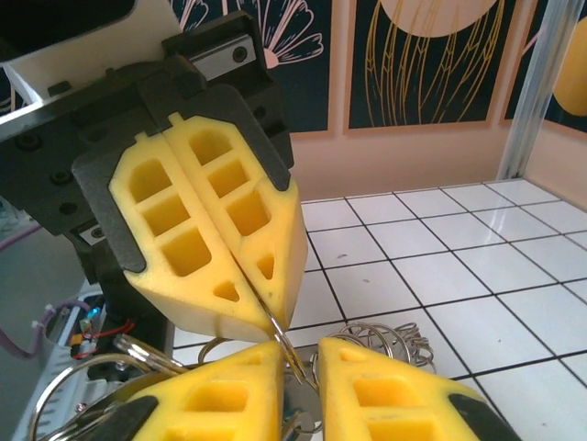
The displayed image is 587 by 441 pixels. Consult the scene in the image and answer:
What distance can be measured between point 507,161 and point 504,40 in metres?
0.258

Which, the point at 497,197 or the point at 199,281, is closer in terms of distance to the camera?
the point at 199,281

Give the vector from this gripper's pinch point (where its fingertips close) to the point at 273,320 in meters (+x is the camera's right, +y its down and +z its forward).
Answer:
(-0.007, -0.010, -0.002)

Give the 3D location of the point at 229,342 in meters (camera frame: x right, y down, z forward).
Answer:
(-0.070, 0.129, 0.397)

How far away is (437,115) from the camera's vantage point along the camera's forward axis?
73.9 cm

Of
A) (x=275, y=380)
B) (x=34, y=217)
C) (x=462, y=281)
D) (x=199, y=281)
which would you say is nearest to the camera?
(x=275, y=380)

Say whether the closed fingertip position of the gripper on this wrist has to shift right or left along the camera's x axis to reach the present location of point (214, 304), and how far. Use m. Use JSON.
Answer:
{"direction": "left", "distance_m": 0.022}

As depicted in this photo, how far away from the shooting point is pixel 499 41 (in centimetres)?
68.9

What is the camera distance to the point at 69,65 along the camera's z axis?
0.113 meters

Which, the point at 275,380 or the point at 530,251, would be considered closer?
the point at 275,380

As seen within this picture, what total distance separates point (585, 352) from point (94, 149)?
49.1 centimetres

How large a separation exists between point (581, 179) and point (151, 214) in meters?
0.842

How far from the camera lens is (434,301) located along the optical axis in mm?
453

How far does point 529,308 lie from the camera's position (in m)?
0.440

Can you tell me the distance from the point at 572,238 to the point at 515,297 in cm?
20.8

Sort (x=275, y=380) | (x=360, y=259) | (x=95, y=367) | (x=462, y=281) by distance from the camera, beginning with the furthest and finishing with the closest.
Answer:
(x=360, y=259) > (x=462, y=281) > (x=95, y=367) > (x=275, y=380)

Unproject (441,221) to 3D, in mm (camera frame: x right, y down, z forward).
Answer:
(255, -4, 620)

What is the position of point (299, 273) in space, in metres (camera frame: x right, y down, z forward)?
(0.002, 0.014, 0.104)

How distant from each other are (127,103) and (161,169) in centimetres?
2.8

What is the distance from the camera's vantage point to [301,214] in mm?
105

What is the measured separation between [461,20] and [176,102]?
732 mm

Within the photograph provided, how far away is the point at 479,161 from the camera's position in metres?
0.812

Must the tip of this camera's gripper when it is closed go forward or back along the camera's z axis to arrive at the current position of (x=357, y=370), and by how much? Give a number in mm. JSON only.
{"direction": "back", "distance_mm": 21}

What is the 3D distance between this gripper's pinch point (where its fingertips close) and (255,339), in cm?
1.4

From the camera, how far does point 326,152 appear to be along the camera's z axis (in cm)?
72.8

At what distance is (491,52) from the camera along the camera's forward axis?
0.696 m
